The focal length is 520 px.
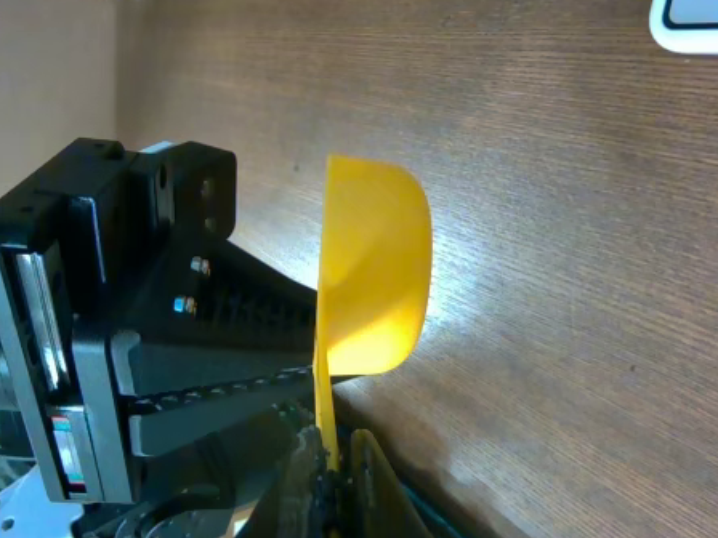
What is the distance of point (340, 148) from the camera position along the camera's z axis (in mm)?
360

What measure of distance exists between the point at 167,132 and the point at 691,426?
0.58 m

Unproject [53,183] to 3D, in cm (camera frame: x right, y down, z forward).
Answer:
(-8.1, -2.3, 13.4)

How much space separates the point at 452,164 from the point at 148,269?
0.614 feet

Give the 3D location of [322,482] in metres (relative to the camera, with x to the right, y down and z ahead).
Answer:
(-0.005, 0.030, 0.072)

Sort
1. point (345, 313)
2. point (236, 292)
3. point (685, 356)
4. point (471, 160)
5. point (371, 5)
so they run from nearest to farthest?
1. point (345, 313)
2. point (236, 292)
3. point (685, 356)
4. point (471, 160)
5. point (371, 5)

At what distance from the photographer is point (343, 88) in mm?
351

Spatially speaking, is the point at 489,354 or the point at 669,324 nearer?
the point at 669,324

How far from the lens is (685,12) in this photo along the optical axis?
183mm

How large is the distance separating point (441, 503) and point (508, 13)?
0.28 meters

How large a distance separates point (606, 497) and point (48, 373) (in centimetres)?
23.3

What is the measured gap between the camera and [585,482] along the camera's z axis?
24.6cm

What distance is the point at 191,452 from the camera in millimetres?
312

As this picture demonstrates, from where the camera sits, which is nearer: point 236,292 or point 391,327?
point 391,327

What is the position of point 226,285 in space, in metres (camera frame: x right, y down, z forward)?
(-0.042, 0.005, 0.165)

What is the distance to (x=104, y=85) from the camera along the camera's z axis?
2.368ft

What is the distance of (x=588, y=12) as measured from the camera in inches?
8.76

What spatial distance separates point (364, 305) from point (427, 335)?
0.18m

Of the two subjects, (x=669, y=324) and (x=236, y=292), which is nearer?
(x=236, y=292)

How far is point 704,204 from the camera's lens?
0.20 meters

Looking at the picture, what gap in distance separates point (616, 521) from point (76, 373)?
0.760ft

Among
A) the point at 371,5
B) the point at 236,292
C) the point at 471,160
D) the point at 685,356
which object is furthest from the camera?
the point at 371,5

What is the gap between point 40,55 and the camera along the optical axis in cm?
66.6
